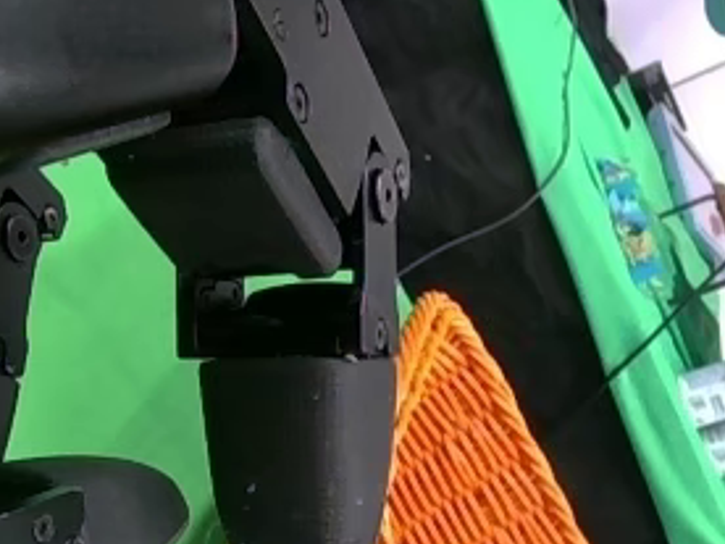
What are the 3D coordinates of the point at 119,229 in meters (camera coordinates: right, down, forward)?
(-0.092, -0.016, 0.386)

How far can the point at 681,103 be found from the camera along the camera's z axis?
192.0 cm

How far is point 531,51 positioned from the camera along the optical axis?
902 mm

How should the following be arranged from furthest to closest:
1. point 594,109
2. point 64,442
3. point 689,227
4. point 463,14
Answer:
point 689,227
point 594,109
point 463,14
point 64,442

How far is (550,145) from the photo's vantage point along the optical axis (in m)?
0.886

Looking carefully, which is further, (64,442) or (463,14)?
(463,14)

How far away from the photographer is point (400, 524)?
454 millimetres

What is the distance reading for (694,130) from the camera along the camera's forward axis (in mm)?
1935

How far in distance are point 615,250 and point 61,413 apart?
69.6 centimetres

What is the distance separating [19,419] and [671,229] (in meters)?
1.038

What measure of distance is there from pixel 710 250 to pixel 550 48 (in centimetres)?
49.9

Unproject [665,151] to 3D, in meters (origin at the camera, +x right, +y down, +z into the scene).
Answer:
(0.427, -0.169, 1.530)

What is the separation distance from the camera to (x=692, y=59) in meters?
1.859

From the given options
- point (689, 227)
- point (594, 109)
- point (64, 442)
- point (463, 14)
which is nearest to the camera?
point (64, 442)

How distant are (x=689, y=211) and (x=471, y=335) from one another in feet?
3.085

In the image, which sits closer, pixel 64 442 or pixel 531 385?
pixel 64 442

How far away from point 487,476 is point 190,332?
0.338 meters

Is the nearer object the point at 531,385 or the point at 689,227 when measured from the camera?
the point at 531,385

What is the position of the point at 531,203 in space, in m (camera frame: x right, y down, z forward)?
(0.140, -0.056, 0.890)

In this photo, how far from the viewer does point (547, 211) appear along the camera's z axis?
89.3 cm

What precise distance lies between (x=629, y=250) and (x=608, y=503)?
232 mm

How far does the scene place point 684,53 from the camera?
1.855 metres

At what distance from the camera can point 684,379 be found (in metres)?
0.977
